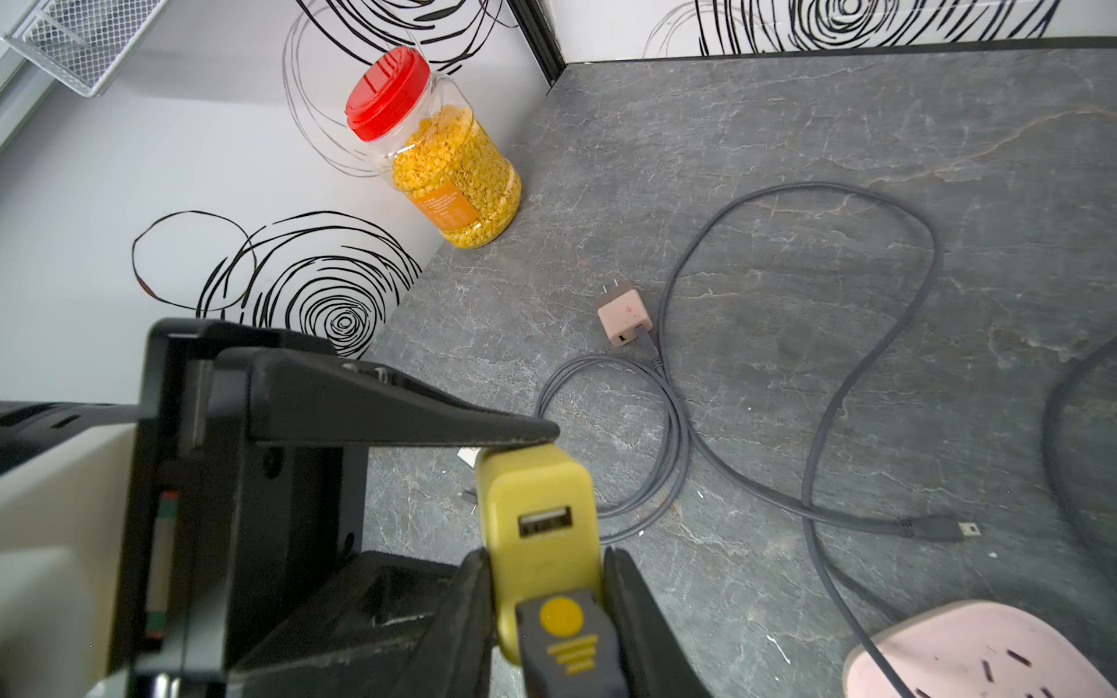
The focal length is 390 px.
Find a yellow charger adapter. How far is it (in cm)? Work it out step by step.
Location: (539, 514)
Edge pixels: (490, 560), (599, 545)
Apparent size = sqrt((599 - 490)**2 + (560 - 545)**2) = 110 px
True size ~ 2.4 cm
Depth = focal length * true size / apparent size = 390 * 2.4 / 110 = 8.5 cm
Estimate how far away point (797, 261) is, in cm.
32.6
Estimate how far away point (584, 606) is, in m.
0.078
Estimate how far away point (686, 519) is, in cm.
29.0
